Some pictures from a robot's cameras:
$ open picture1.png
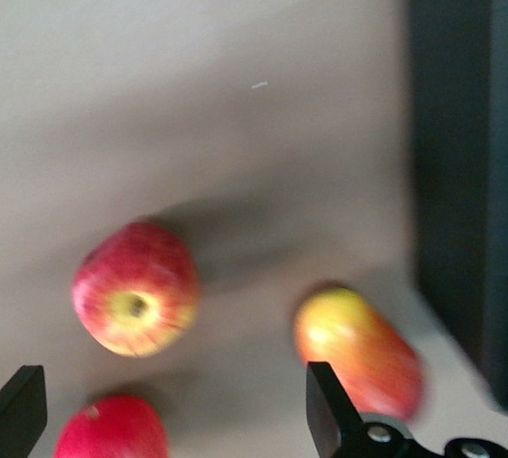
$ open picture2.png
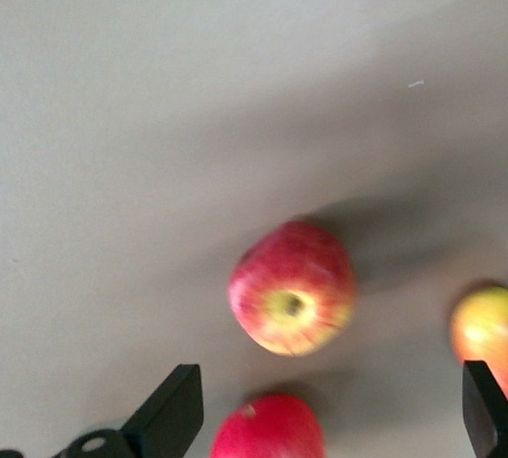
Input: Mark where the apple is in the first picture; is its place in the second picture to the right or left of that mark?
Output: right
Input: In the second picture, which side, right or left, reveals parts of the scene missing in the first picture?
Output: left
